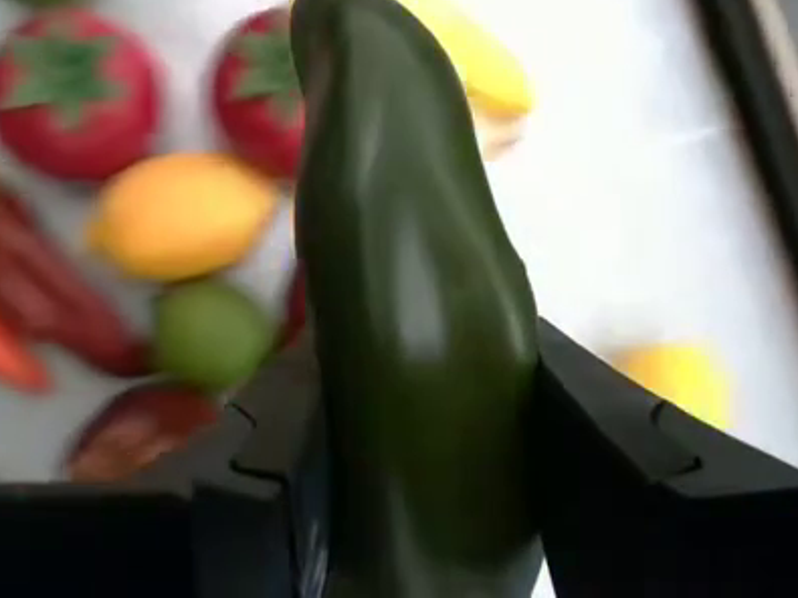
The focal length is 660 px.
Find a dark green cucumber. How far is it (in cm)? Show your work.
Location: (423, 312)
Edges: (308, 298), (526, 278)
Apparent size = sqrt((526 - 308)^2 + (298 - 278)^2) = 219 px
True size: about 2.9 cm
Distance from the camera = focal length * true size / apparent size = 660 * 2.9 / 219 = 8.7 cm
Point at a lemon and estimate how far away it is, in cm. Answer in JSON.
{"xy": [673, 368], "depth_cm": 29.2}
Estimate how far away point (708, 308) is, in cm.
33.9
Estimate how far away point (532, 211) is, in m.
0.33
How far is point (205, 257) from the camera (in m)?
0.27
